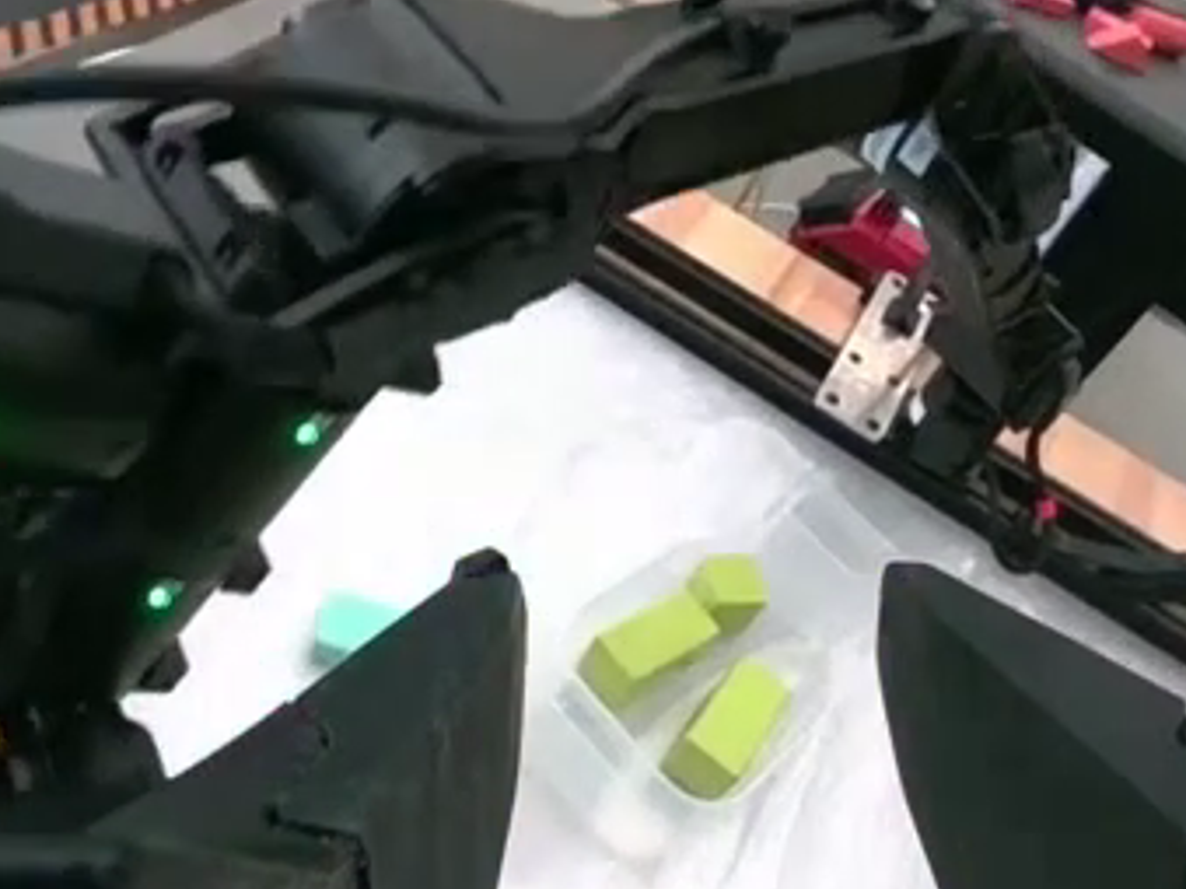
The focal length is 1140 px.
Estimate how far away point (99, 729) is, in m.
0.284
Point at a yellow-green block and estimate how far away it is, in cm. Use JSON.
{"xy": [729, 729], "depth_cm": 52.0}
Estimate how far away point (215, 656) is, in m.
0.500
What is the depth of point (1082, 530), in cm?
74.9
